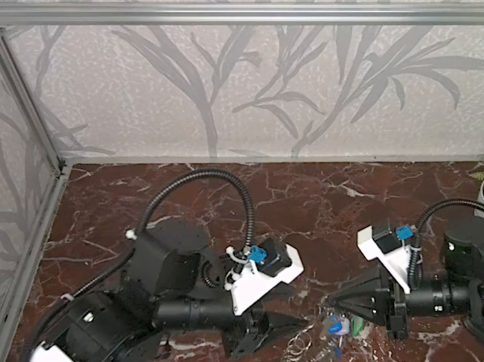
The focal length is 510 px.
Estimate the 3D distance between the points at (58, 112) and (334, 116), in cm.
63.7
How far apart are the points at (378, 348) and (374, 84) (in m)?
0.57
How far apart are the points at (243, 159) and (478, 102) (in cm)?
57.2
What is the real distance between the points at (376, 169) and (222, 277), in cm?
71.4
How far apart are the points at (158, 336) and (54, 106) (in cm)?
83.5
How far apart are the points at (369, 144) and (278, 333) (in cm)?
75.6
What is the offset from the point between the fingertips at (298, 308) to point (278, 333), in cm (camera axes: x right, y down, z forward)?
-2.5, 2.5, -3.0
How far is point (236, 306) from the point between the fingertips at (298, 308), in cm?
10.2
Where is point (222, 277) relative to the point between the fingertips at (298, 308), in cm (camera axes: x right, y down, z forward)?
-9.3, -4.2, -2.3
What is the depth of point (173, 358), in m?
0.92
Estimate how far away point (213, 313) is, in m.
0.56
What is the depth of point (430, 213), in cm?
63.4
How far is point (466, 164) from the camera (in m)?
1.23
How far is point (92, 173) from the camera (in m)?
1.23
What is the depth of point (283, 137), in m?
1.24
